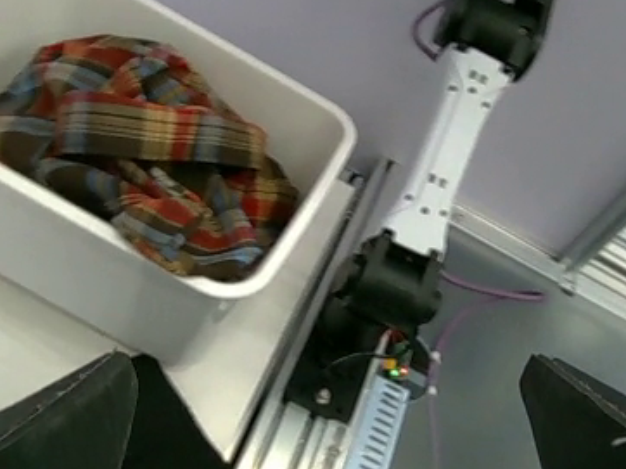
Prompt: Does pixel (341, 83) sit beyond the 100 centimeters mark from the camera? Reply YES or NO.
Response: NO.

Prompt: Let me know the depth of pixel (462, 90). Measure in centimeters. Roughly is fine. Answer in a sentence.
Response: Pixel (462, 90) sits about 60 centimeters away.

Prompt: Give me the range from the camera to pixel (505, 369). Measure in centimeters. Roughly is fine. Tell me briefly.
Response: Roughly 75 centimeters.

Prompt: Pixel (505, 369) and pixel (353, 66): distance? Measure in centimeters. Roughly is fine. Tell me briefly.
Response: About 41 centimeters apart.

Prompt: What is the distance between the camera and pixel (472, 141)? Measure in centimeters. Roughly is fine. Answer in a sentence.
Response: The camera is 61 centimeters from pixel (472, 141).

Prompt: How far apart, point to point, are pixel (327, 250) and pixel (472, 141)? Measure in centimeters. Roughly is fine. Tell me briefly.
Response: Just about 23 centimeters.

